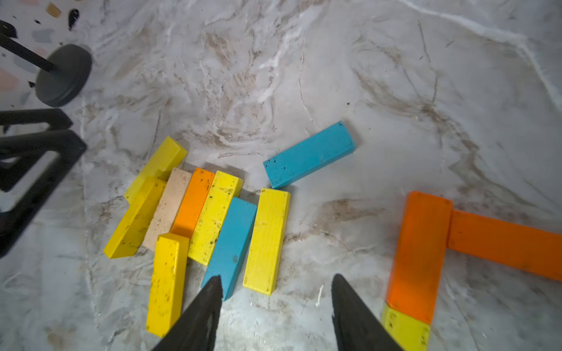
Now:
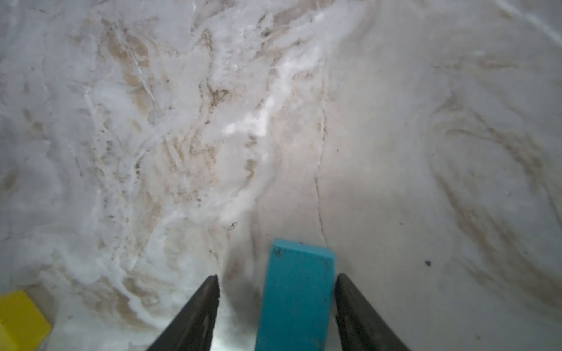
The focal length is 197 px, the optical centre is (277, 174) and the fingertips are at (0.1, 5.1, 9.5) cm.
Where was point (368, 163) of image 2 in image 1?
[322, 69]
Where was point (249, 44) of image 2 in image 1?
[270, 31]
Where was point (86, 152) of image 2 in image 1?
[200, 85]
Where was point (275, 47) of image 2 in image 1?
[282, 30]
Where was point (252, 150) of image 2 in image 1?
[271, 72]
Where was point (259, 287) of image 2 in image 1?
[274, 124]
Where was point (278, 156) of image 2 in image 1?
[282, 73]
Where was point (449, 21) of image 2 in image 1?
[360, 6]
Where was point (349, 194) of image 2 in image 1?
[314, 82]
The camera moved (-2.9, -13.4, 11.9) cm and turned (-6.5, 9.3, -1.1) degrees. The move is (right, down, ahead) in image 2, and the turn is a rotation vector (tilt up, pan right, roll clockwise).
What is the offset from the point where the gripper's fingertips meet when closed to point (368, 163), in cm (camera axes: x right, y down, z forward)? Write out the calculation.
In image 1: (322, 69)
Lens distortion: small, but non-square pixels can throw off triangulation
Depth ≈ 10.4 cm
Right of the camera = (x - centre x) · depth / focal length = (368 - 277) · 10.4 / 197 = 4.8 cm
Down from the camera = (y - centre y) · depth / focal length = (163 - 174) · 10.4 / 197 = -0.6 cm
From the fingertips = (right, down, depth) - fingertips = (4.8, -0.6, 10.4) - (0.1, 5.1, 9.5) = (4.7, -5.7, 0.9) cm
Between the fingers? no
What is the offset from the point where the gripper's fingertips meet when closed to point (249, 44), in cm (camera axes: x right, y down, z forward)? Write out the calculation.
In image 1: (270, 31)
Lens distortion: small, but non-square pixels can throw off triangulation
Depth ≈ 11.9 cm
Right of the camera ≈ -1.7 cm
Down from the camera ≈ -7.3 cm
From the fingertips = (right, down, depth) - fingertips = (-1.7, -7.3, 11.9) - (0.1, 5.1, 9.5) = (-1.8, -12.4, 2.4) cm
Between the fingers? no
